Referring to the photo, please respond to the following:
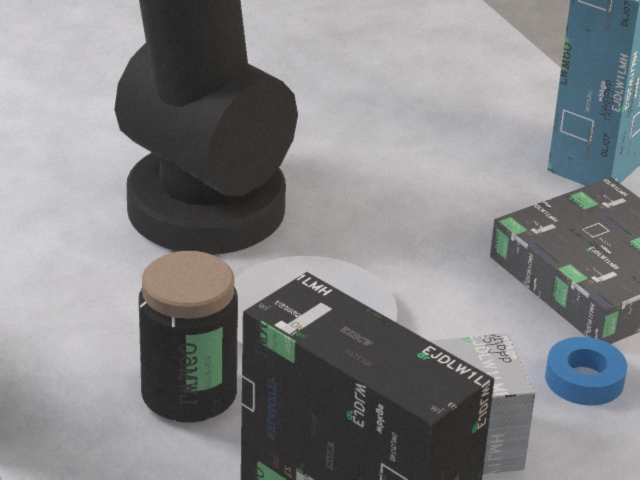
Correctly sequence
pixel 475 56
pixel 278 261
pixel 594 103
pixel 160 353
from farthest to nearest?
pixel 475 56 > pixel 594 103 > pixel 278 261 > pixel 160 353

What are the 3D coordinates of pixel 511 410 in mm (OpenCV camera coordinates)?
(141, 125, 1271)

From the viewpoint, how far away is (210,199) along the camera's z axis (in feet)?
4.980

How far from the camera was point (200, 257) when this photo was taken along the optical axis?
131.8cm

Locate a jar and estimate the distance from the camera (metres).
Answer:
[188,336], 1.283 metres

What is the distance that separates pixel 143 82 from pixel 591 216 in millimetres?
407

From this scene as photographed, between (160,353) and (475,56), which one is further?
(475,56)

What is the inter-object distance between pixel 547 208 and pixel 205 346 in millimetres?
383

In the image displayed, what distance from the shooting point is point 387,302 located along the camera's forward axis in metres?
1.447

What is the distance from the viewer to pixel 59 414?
134.2cm

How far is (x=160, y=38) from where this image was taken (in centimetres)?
142.2

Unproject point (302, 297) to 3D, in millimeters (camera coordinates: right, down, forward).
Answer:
(-11, 38, 1130)

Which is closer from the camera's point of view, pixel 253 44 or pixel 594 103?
pixel 594 103

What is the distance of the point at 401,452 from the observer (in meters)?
1.064

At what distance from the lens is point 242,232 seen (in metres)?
1.513

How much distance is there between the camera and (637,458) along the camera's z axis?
1325 millimetres

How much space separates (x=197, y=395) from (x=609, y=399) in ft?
1.078

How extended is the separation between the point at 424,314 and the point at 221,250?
0.190m
